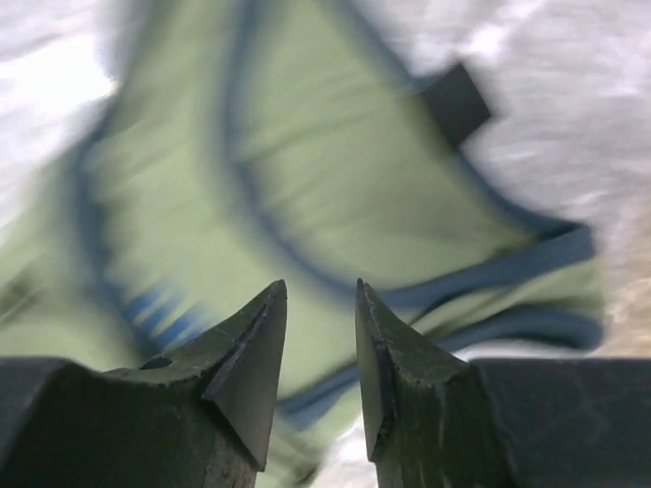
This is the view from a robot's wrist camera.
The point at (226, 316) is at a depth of 24.9 centimetres.
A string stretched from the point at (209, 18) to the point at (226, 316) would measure 16.6 centimetres.
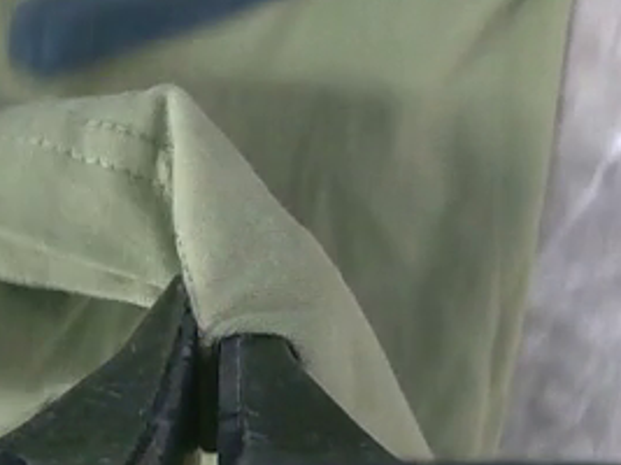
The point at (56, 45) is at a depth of 22.3 centimetres.
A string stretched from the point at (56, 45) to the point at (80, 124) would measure 6.8 centimetres.
